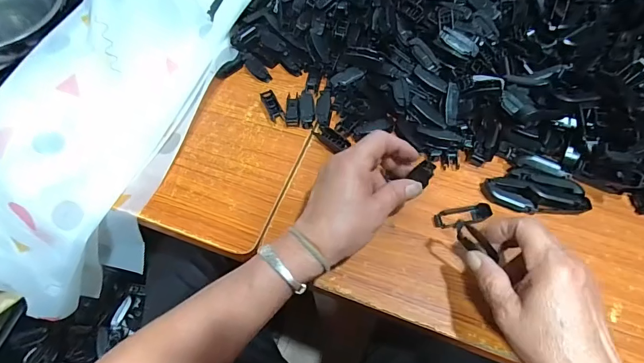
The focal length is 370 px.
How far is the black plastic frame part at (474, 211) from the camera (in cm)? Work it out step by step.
Opposite edges: (433, 221), (492, 210)
True span ≈ 6.3 cm
Span in the image = √((492 − 433)² + (221 − 210)²) = 60 px
Depth = focal length × true span / span in the image = 370 × 6.3 / 60 = 38.9 cm
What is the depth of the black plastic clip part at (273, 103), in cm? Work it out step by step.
Opposite edges: (268, 90), (283, 120)
True span ≈ 4.2 cm
Span in the image = √((283 − 268)² + (120 − 90)²) = 34 px
Depth = focal length × true span / span in the image = 370 × 4.2 / 34 = 45.7 cm
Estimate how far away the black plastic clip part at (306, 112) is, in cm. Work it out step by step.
Opposite edges: (306, 90), (307, 129)
True span ≈ 4.7 cm
Span in the image = √((307 − 306)² + (129 − 90)²) = 39 px
Depth = focal length × true span / span in the image = 370 × 4.7 / 39 = 44.6 cm
